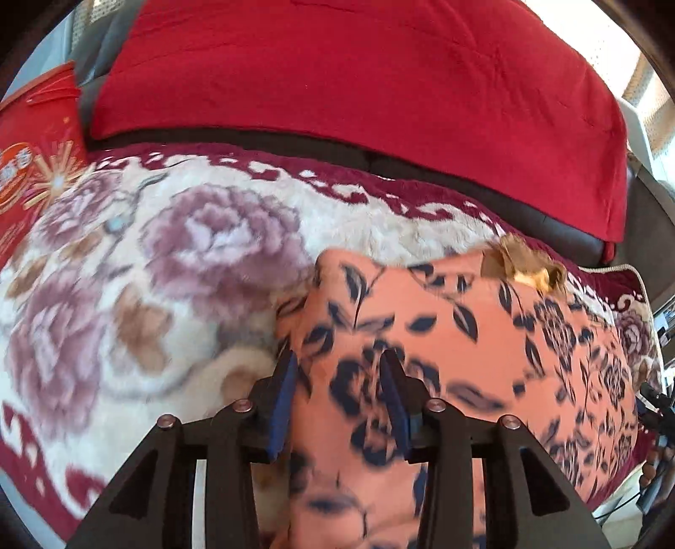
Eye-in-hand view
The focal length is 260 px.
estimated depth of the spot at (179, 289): 0.16 m.
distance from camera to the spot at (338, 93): 0.29 m.
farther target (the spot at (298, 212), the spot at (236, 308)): The spot at (298, 212).
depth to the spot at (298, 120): 0.30 m.
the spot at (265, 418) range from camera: 0.07 m.
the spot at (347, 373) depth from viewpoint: 0.12 m.
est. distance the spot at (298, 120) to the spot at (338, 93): 0.07 m.
